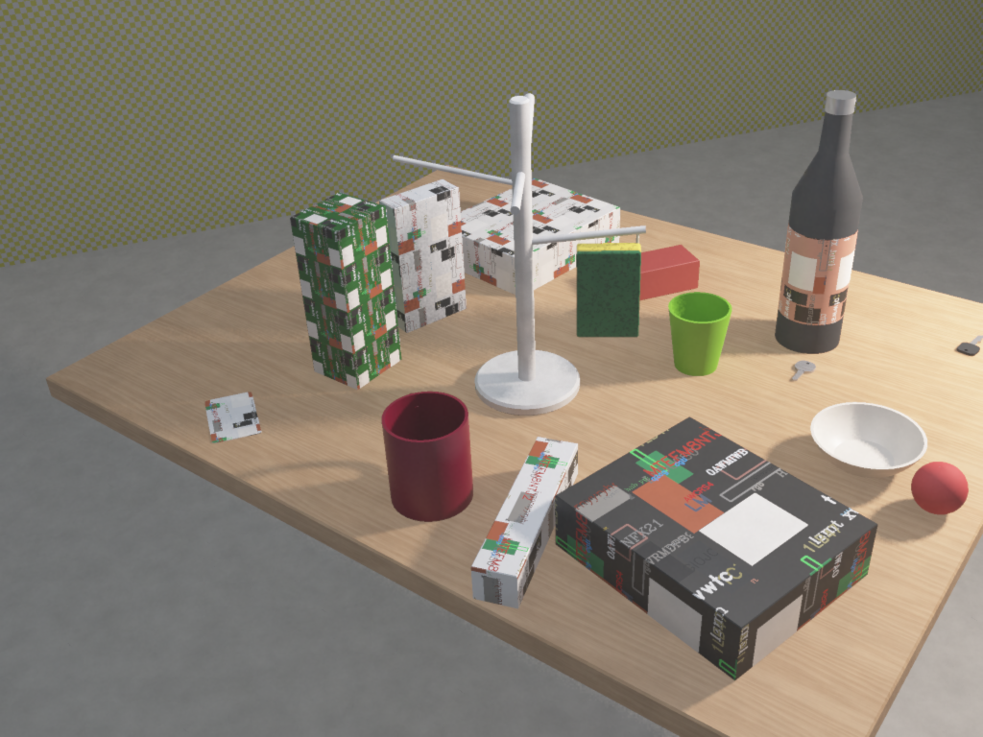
<question>Give your best guess for how wide the mug at pixel (x=430, y=464) is. [metres]</question>
<answer>0.081 metres.</answer>
<question>Please tell me how long the mug at pixel (x=430, y=464) is. [metres]</question>
<answer>0.128 metres.</answer>
<question>Estimate the box at pixel (x=347, y=288)'s real width, not how big it looks in the image. [metres]</question>
<answer>0.103 metres.</answer>
<question>Give the depth of the key at pixel (x=970, y=346) relative to the camera. [metres]</question>
<answer>1.247 metres.</answer>
<question>Next: overall length of the box at pixel (x=347, y=288). [metres]</question>
<answer>0.219 metres.</answer>
<question>How far back from the lens is the box at pixel (x=347, y=288), in metres?</question>
<answer>1.161 metres.</answer>
<question>From this vantage point, how far off is the mug at pixel (x=430, y=464), in metres?</question>
<answer>0.996 metres.</answer>
